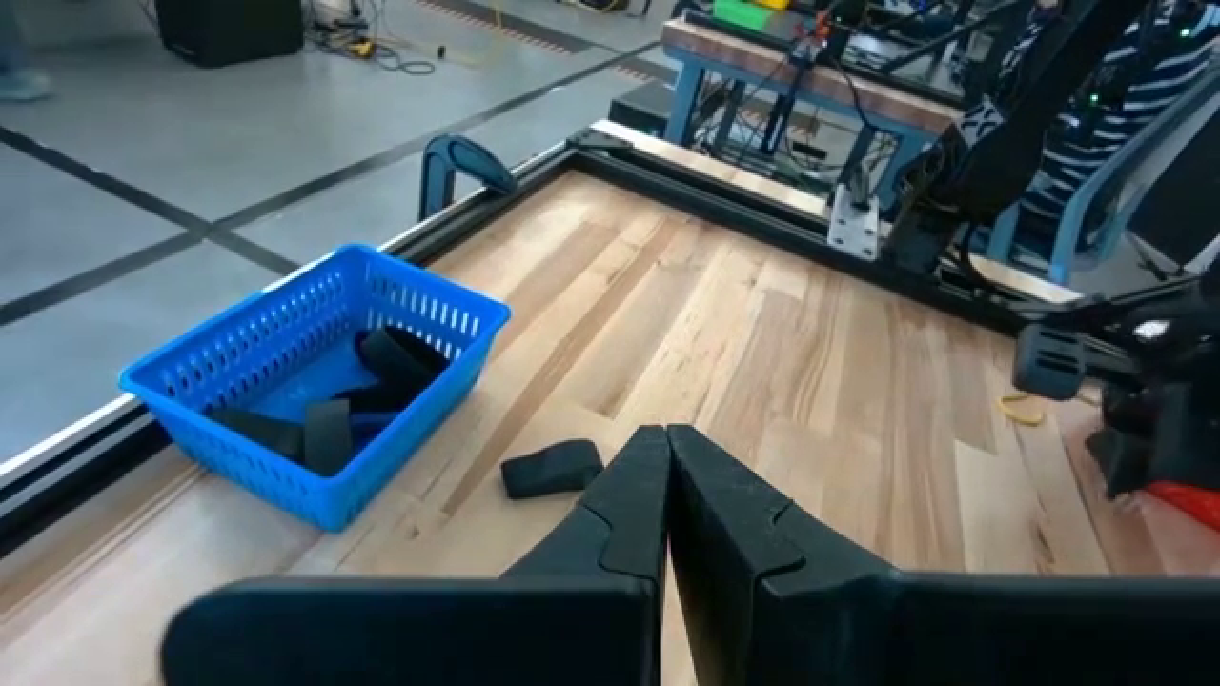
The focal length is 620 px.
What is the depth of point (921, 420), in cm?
45.7
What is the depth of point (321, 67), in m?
3.20
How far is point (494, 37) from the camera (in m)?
4.38
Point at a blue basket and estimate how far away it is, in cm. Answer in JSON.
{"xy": [264, 361], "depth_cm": 32.6}
